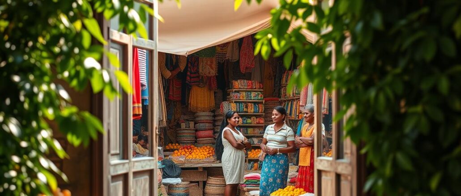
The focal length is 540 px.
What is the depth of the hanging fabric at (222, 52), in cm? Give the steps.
Endpoints: (223, 43), (219, 62)
Real span ≈ 37.8 cm
Span in pixels = √((223 - 219)² + (62 - 43)²) = 19 px
Distance from the camera = focal length · real span / span in pixels = 540 · 37.8 / 19 = 1074.3 cm
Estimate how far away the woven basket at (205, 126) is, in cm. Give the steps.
Endpoints: (194, 126), (213, 126)
Real span ≈ 38.3 cm
Span in pixels = 213 - 194 = 19 px
Distance from the camera = focal length · real span / span in pixels = 540 · 38.3 / 19 = 1088.5 cm
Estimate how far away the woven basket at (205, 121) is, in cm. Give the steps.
Endpoints: (196, 121), (213, 121)
Real span ≈ 34.6 cm
Span in pixels = 213 - 196 = 17 px
Distance from the camera = focal length · real span / span in pixels = 540 · 34.6 / 17 = 1099.1 cm
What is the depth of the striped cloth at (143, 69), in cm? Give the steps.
Endpoints: (142, 49), (143, 89)
Real span ≈ 37.6 cm
Span in pixels = √((143 - 142)² + (89 - 49)²) = 40 px
Distance from the camera = focal length · real span / span in pixels = 540 · 37.6 / 40 = 507.6 cm
